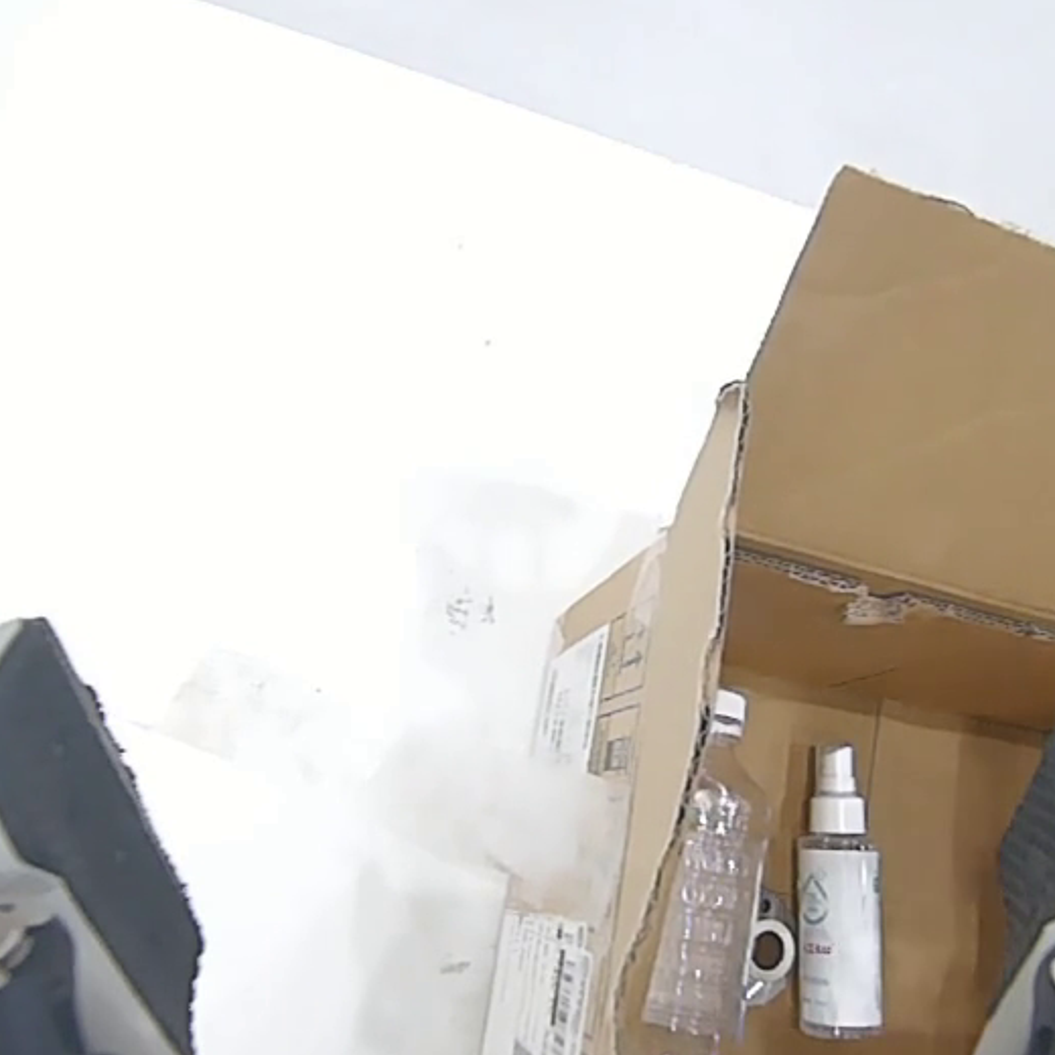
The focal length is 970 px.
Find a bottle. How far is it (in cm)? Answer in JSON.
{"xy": [840, 867], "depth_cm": 46.5}
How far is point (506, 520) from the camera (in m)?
0.484
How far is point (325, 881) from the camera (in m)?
0.434
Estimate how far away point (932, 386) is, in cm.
30.7
